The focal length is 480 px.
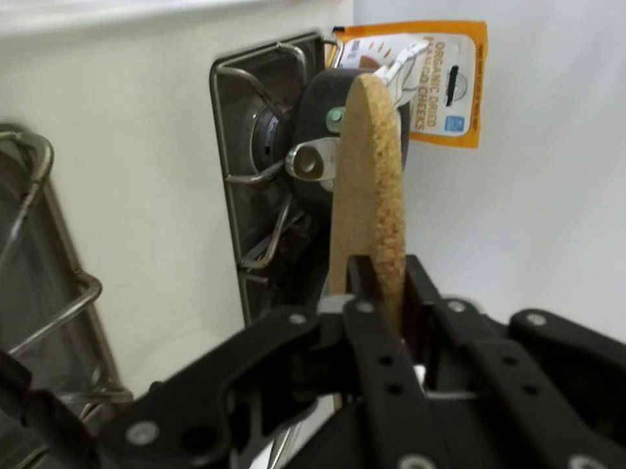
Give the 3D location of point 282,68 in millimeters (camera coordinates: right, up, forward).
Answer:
(-33, 175, 505)

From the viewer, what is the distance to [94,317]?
0.341m

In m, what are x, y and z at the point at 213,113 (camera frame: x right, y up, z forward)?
(-0.089, 0.108, 0.423)

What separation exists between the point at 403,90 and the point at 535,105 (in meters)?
0.178

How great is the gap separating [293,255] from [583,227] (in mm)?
376

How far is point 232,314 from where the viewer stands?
20.19 inches

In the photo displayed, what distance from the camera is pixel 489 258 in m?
0.711

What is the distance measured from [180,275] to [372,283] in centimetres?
30.8

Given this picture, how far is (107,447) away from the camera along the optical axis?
0.255ft

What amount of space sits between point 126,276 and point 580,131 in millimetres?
535

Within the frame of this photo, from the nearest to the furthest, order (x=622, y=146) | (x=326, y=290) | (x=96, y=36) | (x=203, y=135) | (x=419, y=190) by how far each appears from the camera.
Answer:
(x=96, y=36) → (x=203, y=135) → (x=326, y=290) → (x=622, y=146) → (x=419, y=190)

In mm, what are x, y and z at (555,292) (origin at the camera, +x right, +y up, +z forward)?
(338, -81, 684)

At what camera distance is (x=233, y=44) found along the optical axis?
1.397 ft

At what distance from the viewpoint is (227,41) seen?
41.9 centimetres

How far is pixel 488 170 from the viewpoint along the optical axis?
2.152 ft

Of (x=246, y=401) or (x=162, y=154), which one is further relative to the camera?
(x=162, y=154)

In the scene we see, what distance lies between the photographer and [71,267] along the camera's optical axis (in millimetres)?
318

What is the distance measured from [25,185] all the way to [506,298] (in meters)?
0.653

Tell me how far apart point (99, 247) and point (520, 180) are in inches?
20.82

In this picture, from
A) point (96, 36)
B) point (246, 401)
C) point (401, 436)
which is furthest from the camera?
point (96, 36)

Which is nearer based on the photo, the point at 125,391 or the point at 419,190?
the point at 125,391

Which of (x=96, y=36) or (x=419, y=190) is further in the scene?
(x=419, y=190)

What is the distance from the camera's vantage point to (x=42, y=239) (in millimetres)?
296
